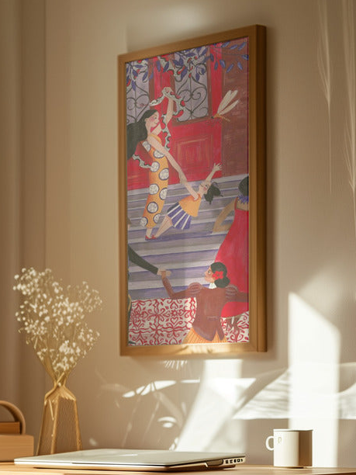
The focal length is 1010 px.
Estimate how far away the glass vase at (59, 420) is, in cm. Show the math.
Edge pixels: (59, 385), (59, 453)
Real size ≈ 16.5 cm
Size in the image = 453 − 385 = 68 px
Distance = focal length × real size / size in the image = 1010 × 16.5 / 68 = 245.1 cm
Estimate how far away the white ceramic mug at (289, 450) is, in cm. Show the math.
Edge pixels: (266, 448), (312, 448)
Real size ≈ 9.5 cm
Size in the image = 312 − 266 = 46 px
Distance = focal length × real size / size in the image = 1010 × 9.5 / 46 = 208.6 cm
